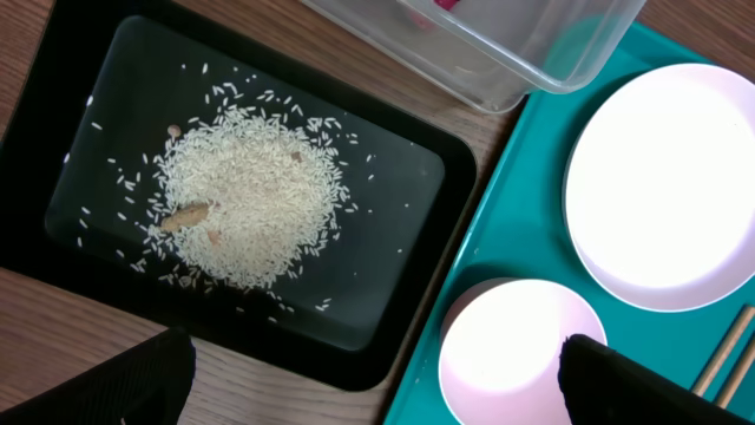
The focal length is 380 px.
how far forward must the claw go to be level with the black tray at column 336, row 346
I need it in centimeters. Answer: 14.8
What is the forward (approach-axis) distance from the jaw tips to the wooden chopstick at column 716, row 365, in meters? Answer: 0.164
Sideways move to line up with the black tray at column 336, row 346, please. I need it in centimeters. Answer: left 3.1
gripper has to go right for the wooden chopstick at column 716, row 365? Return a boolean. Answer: true
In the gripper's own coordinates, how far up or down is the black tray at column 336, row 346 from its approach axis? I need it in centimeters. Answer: down 14.8
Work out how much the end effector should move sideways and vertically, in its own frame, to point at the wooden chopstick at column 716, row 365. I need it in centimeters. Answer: right 28.9 / down 18.7
